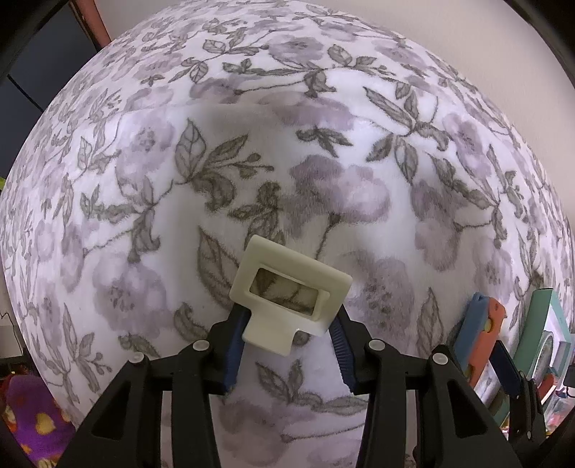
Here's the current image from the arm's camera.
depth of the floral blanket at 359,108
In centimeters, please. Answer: roughly 14.9 cm
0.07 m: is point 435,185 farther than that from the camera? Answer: yes
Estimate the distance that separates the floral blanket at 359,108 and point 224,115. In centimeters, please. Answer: roughly 10.9 cm
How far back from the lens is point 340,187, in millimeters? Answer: roughly 137 mm
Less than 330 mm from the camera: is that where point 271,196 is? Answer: yes
